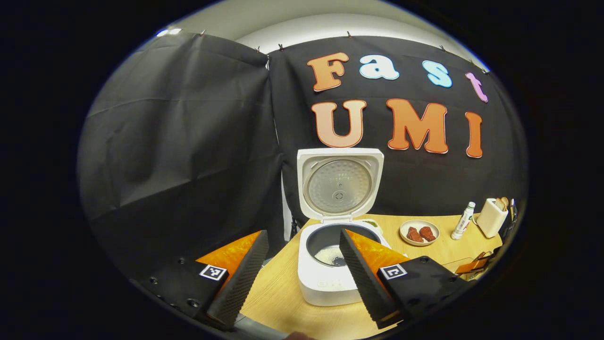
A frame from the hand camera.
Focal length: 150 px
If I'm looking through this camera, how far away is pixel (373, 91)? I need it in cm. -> 64.8cm
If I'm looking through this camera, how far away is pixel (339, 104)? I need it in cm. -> 78.0cm
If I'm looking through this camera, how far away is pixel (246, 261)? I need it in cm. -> 8.4cm
